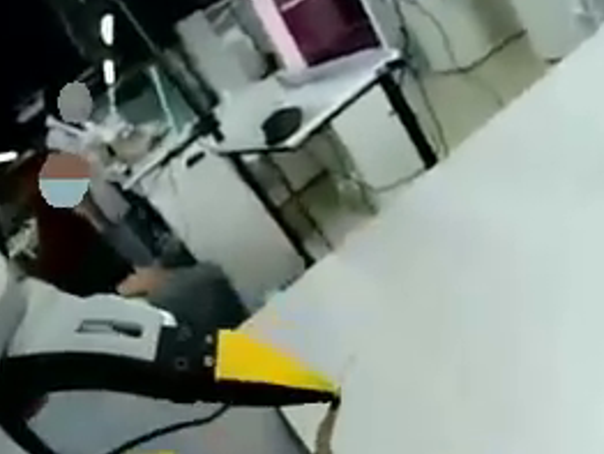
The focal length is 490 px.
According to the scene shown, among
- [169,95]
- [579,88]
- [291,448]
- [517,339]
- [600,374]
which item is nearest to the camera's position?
[600,374]

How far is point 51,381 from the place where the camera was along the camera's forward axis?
0.164 meters

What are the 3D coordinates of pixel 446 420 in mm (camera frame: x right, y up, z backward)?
(96, -128, -297)

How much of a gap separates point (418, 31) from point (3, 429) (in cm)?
401.9

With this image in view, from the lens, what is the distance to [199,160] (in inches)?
71.20

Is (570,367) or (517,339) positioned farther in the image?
(517,339)

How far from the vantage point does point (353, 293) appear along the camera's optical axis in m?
0.498

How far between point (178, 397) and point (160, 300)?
1529 millimetres

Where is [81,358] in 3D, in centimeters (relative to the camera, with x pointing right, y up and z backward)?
(-8.2, -4.8, -16.3)

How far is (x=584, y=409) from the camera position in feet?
0.783

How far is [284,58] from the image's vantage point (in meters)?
0.993

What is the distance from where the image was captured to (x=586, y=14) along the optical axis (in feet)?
3.567

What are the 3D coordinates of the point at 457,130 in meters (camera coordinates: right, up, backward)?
(0.910, 0.571, -2.723)

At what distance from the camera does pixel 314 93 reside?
0.843 meters

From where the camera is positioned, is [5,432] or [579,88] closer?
[5,432]

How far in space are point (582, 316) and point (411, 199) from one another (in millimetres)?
326

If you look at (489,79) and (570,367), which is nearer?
(570,367)

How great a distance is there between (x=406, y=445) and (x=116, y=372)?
0.697 feet

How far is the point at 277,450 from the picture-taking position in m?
0.362

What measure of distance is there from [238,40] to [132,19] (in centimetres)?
438.2

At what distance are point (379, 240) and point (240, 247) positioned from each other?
1392 mm

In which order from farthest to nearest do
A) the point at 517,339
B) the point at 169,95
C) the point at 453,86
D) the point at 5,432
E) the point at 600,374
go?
the point at 453,86
the point at 169,95
the point at 517,339
the point at 600,374
the point at 5,432

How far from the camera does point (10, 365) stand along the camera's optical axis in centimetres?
15.4
